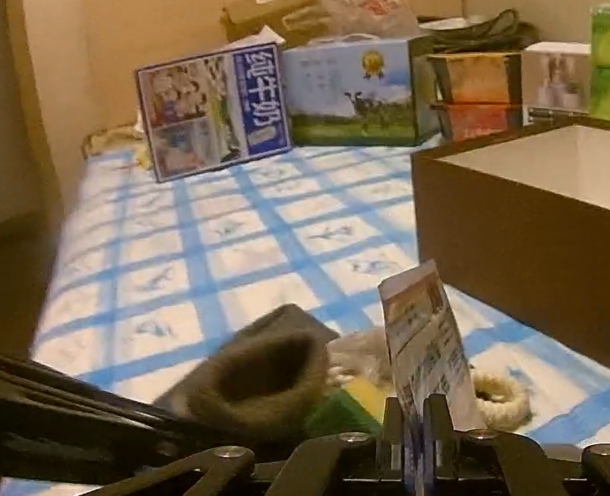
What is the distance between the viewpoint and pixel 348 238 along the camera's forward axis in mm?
660

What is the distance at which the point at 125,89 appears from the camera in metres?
1.719

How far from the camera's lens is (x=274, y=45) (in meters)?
1.067

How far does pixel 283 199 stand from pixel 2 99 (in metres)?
2.361

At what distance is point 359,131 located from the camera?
42.41 inches

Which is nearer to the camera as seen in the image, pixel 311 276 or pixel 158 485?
pixel 158 485

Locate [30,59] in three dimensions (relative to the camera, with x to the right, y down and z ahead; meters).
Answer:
(-0.937, -0.619, 1.669)

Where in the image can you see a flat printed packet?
[427,339]

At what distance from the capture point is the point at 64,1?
5.372ft

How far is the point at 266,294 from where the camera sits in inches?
22.25

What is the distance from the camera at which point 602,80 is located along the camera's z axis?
0.668 m

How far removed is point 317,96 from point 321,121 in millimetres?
51

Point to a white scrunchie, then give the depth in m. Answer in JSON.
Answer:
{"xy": [502, 393], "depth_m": 0.338}

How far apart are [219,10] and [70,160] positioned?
2.271 feet

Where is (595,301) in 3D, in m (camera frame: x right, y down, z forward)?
(0.198, 0.037, 0.354)

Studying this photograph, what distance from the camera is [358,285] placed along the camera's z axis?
1.802ft

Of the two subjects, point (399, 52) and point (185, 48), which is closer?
point (399, 52)

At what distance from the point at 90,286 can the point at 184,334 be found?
214 mm

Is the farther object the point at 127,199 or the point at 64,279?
the point at 127,199

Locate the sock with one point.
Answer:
(263, 371)
